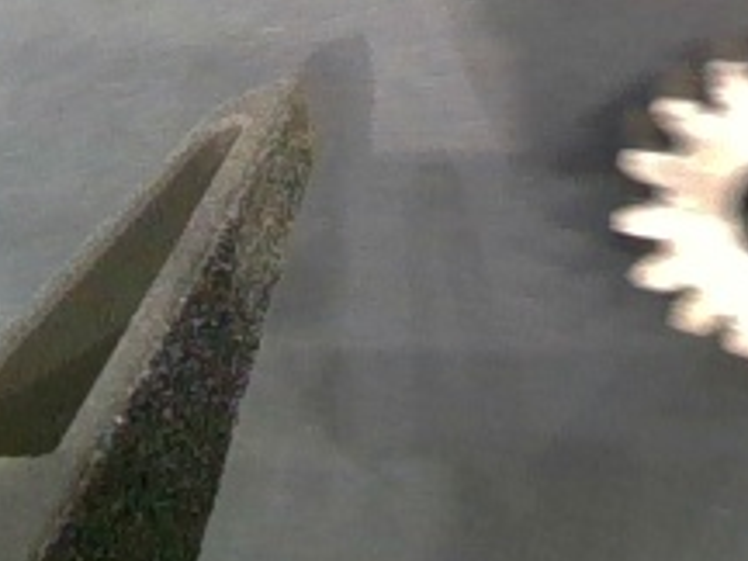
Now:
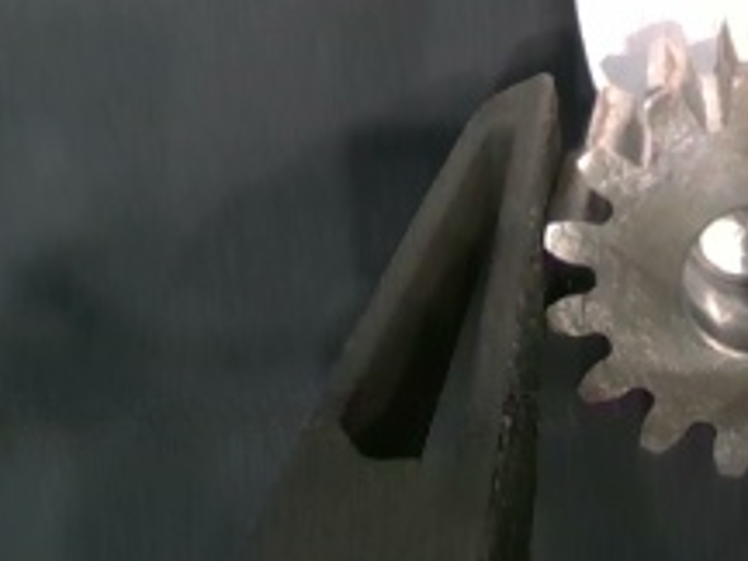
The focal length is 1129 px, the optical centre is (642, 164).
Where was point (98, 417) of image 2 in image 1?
out of view
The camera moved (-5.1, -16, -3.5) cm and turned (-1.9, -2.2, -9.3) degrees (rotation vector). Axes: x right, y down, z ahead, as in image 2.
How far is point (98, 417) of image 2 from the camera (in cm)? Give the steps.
In image 1: out of view, so can't triangulate
Depth by eye ~ 17.7 cm
